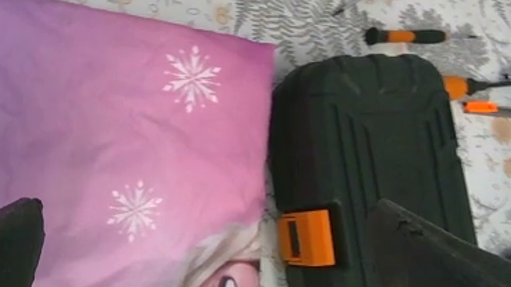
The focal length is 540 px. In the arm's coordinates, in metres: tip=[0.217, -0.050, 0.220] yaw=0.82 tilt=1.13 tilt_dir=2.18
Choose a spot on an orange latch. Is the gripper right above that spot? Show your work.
Orange latch: at (303, 231)
Where the gripper would land: (77, 231)
Error right in the picture ≈ 0.148 m
Error up in the picture ≈ 0.003 m
Picture right, in the arm's axes = (cos(yaw), sin(yaw)) = (cos(0.82), sin(0.82)) = (0.682, 0.731)
Picture up, in the arm's axes = (-sin(yaw), cos(yaw)) = (-0.731, 0.682)
Move = error right × picture right + error up × picture up = 0.148 × (0.682, 0.731) + 0.003 × (-0.731, 0.682) = (0.099, 0.110) m
Target = tip + move = (0.217, -0.050) + (0.099, 0.110) = (0.316, 0.060) m
Length of the move = √(0.099² + 0.110²) = 0.148 m
Lined up (within 0.02 m)? 0.148 ≥ 0.02, so no
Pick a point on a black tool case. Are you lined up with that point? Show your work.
Black tool case: at (361, 126)
Where the gripper would land: (77, 231)
Error right in the picture ≈ 0.182 m
Error up in the picture ≈ 0.074 m
Picture right, in the arm's axes = (cos(yaw), sin(yaw)) = (cos(0.82), sin(0.82)) = (0.682, 0.731)
Picture up, in the arm's axes = (-sin(yaw), cos(yaw)) = (-0.731, 0.682)
Move = error right × picture right + error up × picture up = 0.182 × (0.682, 0.731) + 0.074 × (-0.731, 0.682) = (0.070, 0.184) m
Target = tip + move = (0.217, -0.050) + (0.070, 0.184) = (0.287, 0.134) m
Length of the move = √(0.070² + 0.184²) = 0.197 m
Lined up (within 0.02 m)? 0.197 ≥ 0.02, so no
